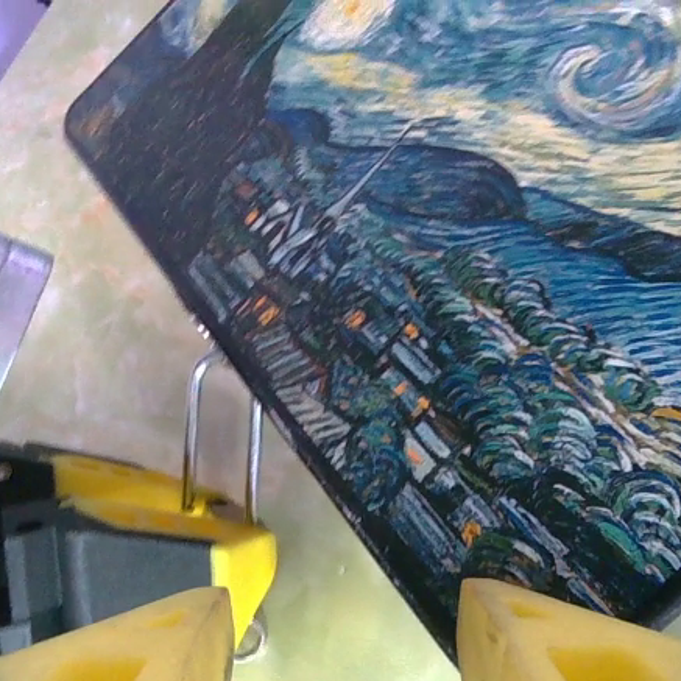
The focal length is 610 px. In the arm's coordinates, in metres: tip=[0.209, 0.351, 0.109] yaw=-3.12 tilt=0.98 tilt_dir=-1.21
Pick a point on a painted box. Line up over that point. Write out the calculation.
Painted box: at (533, 281)
Where the gripper would land: (387, 619)
Error right in the image ~ 0.034 m
Error up in the image ~ 0.057 m
Image right, in the arm's axes = (cos(yaw), sin(yaw)) = (cos(-3.12), sin(-3.12)) = (-1.000, -0.022)
Image up, in the arm's axes = (-sin(yaw), cos(yaw)) = (0.022, -1.000)
Move = error right * image right + error up * image up = 0.034 * (-1.000, -0.022) + 0.057 * (0.022, -1.000) = (-0.033, -0.058) m
New position = tip + move = (0.209, 0.351) + (-0.033, -0.058) = (0.176, 0.293) m
Distance to move = sqrt((-0.033)**2 + (-0.058)**2) = 0.067 m
Lined up before the move (within 0.02 m)? 0.067 >= 0.02, so no
